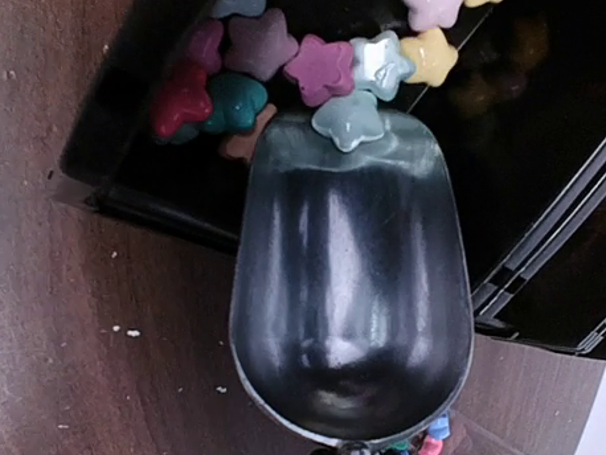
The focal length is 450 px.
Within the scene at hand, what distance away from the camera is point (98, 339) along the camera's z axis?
0.503ft

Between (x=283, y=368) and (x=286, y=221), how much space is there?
0.120 feet

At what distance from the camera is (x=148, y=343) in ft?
0.540

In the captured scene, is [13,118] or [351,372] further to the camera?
[13,118]

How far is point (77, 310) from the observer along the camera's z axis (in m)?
0.147

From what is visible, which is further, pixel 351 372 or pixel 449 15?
pixel 449 15

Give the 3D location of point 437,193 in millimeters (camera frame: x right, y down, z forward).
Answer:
(36, -9, 118)

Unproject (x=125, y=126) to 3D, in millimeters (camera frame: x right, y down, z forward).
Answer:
(-28, -16, 66)

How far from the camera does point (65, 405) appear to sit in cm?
15.1

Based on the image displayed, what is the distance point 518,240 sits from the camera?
12.3 centimetres

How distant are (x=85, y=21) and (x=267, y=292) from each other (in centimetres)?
10.4

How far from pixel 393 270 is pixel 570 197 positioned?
61 mm

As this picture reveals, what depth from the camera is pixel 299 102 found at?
0.457 ft

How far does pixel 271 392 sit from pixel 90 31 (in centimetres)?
12.1

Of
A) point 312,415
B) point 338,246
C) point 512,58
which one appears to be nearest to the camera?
point 312,415

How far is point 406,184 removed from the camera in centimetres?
11.8

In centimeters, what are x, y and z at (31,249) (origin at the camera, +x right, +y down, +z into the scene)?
(-9.2, 0.7, 13.3)

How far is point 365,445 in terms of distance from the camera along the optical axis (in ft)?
0.264

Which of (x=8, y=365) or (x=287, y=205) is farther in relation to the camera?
(x=8, y=365)

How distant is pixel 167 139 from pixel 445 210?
7.9 centimetres

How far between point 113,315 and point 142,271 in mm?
20

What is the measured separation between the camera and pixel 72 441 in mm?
155

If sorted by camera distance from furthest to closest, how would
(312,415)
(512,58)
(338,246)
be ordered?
(512,58) > (338,246) > (312,415)
